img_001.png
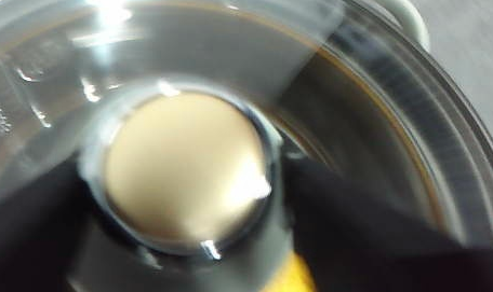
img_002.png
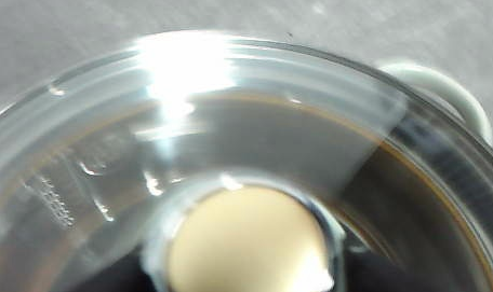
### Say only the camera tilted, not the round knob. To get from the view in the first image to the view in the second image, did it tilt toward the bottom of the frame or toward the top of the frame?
Toward the top of the frame.

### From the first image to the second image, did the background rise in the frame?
No.

